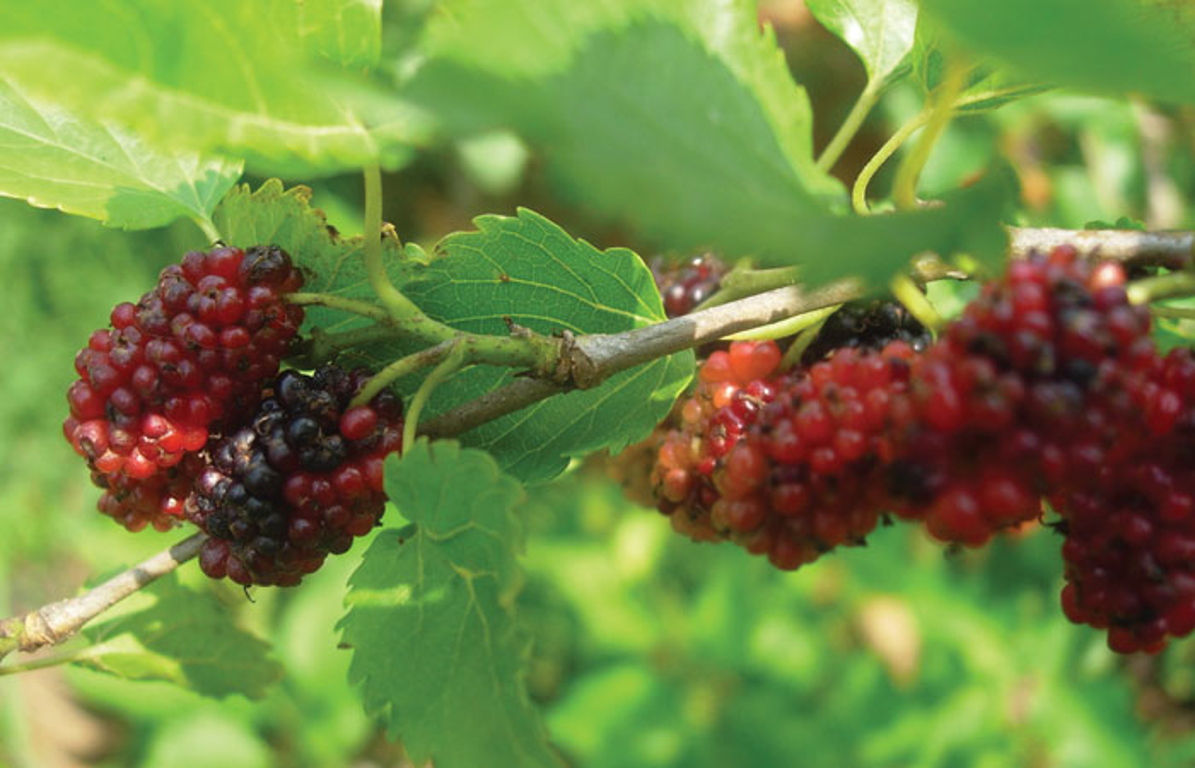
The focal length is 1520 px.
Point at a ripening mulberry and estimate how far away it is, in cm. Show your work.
Location: (180, 369)
Edges: (94, 475), (275, 250)
Size in pixels = √((275 − 94)² + (475 − 250)²) = 289 px
Physical size ≈ 2.3 cm
Distance = focal length × physical size / size in pixels = 1520 × 2.3 / 289 = 12.1 cm
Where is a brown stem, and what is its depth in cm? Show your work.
Location: (589, 372)
Edges: (0, 628), (1187, 236)
Size in pixels = √((1187 − 0)² + (628 − 236)²) = 1250 px
Physical size ≈ 10.5 cm
Distance = focal length × physical size / size in pixels = 1520 × 10.5 / 1250 = 12.8 cm
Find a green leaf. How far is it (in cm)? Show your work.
Location: (485, 302)
Edges: (226, 200), (676, 395)
Size in pixels = √((676 − 226)² + (395 − 200)²) = 490 px
Physical size ≈ 4.3 cm
Distance = focal length × physical size / size in pixels = 1520 × 4.3 / 490 = 13.3 cm
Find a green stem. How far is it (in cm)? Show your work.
Location: (473, 355)
Edges: (357, 393), (559, 343)
Size in pixels = √((559 − 357)² + (393 − 343)²) = 208 px
Physical size ≈ 1.7 cm
Distance = focal length × physical size / size in pixels = 1520 × 1.7 / 208 = 12.4 cm
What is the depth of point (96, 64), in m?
0.099
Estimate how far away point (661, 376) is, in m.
0.134
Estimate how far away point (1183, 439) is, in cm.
11.0
